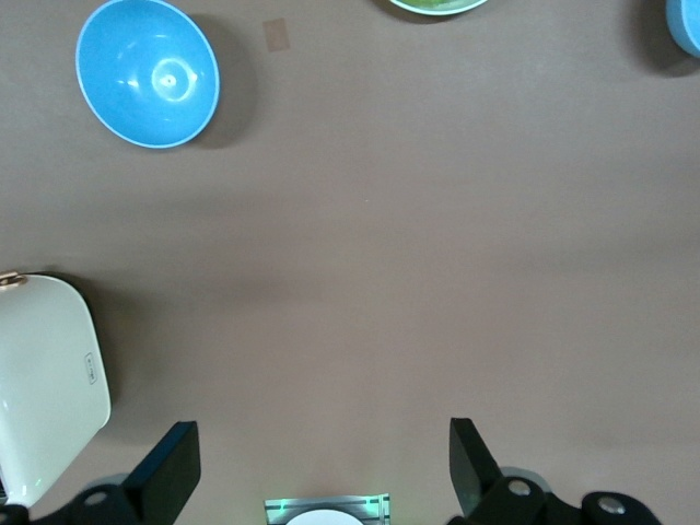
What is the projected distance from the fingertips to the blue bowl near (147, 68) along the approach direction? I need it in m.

0.296 m

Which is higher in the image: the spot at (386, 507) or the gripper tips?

The gripper tips

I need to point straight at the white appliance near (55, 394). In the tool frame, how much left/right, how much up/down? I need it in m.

Left: 0.319 m, down: 0.104 m

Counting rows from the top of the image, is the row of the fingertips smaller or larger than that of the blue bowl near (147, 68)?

Larger

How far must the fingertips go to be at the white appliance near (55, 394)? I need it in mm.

444 mm

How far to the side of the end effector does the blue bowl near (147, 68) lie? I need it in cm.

Left: 20.5 cm

